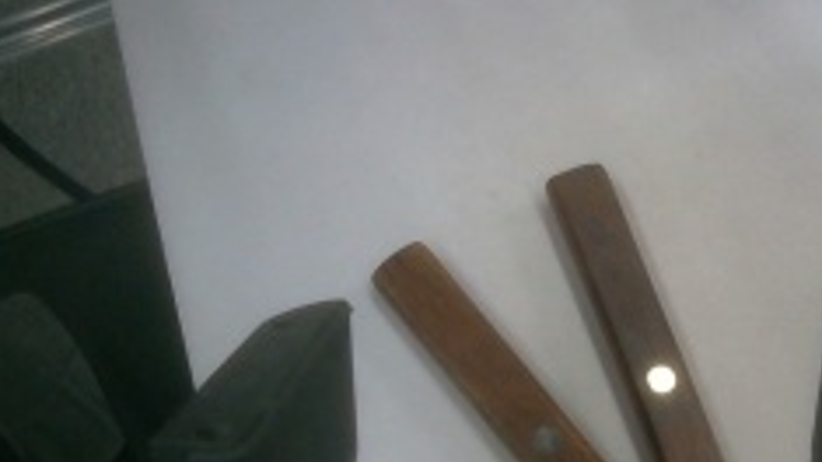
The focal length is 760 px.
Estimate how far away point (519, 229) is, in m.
0.201
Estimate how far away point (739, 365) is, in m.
0.180
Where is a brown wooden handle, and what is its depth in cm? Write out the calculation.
Pixel: (417, 285)
Edges: (500, 439), (551, 396)
Span in pixels = √((551 − 500)² + (439 − 396)²) = 67 px
True span ≈ 1.5 cm
Depth = focal length × true span / span in pixels = 760 × 1.5 / 67 = 17.0 cm
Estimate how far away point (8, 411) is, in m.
0.249
